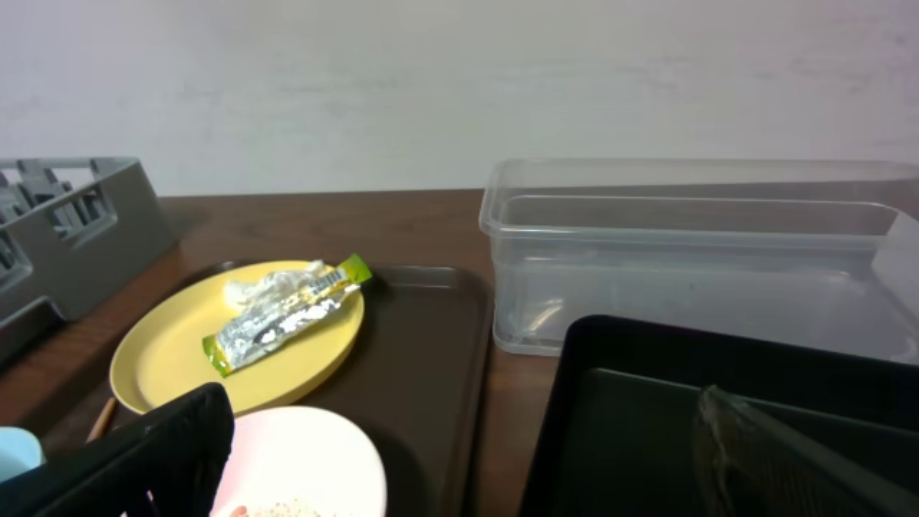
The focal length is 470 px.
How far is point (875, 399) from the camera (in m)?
0.264
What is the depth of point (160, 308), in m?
0.387
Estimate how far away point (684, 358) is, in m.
0.297
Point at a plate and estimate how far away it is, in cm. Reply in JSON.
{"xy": [161, 366], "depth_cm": 35.1}
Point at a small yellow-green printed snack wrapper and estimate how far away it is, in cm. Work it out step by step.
Location: (276, 318)
Endpoints: (209, 362), (361, 261)
Size in the image = √((361 - 209)² + (362 - 261)²) = 182 px
True size ≈ 13.4 cm
Depth = focal length × true size / size in the image = 470 × 13.4 / 182 = 34.6 cm
